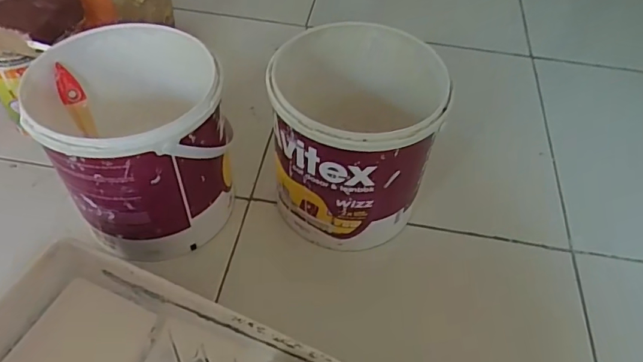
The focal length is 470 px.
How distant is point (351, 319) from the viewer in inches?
27.04

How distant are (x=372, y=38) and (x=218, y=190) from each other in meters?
0.240

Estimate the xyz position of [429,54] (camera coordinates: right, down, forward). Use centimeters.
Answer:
(11.4, -13.3, 50.0)

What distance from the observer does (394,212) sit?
0.524 meters

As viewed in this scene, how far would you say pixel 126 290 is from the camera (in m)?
0.473

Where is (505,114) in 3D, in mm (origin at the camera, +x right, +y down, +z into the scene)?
(282, -103, 727)

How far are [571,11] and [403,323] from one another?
48.10 inches

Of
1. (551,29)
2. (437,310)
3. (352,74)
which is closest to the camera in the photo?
(352,74)

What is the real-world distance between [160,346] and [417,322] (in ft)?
1.139

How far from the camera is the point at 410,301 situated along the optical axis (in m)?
0.655

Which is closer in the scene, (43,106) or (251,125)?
(43,106)

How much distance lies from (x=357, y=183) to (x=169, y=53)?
0.253m

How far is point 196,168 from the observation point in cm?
46.7

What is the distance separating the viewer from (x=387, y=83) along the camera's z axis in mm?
556

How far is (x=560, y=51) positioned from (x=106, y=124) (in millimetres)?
1385

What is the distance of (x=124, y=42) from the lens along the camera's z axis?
0.512 metres

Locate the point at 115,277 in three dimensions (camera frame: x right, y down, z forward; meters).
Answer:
(-0.204, 0.096, 0.468)

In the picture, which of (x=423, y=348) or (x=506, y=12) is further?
(x=506, y=12)

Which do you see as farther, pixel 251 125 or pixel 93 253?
pixel 251 125

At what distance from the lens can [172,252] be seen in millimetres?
531

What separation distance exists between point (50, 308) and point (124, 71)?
0.261m

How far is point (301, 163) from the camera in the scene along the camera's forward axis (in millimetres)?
471

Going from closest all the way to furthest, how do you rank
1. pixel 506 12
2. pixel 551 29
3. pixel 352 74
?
1. pixel 352 74
2. pixel 506 12
3. pixel 551 29
